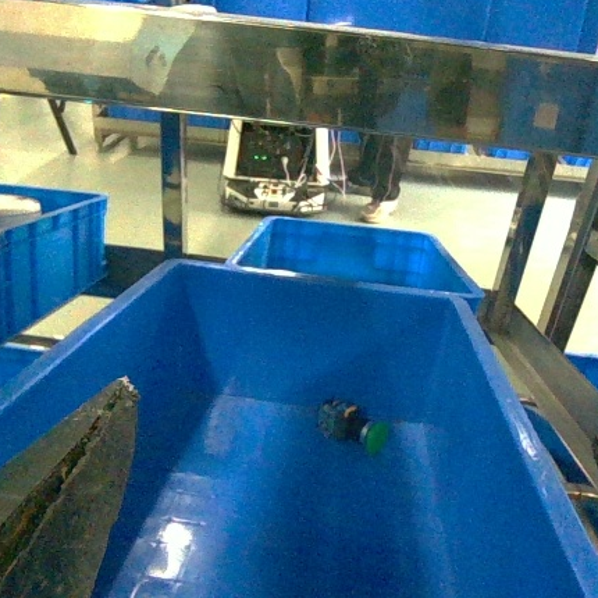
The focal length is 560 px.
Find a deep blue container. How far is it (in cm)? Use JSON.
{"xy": [399, 257], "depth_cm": 110.1}
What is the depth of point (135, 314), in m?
0.533
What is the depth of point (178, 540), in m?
0.480
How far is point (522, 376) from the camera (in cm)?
93.9
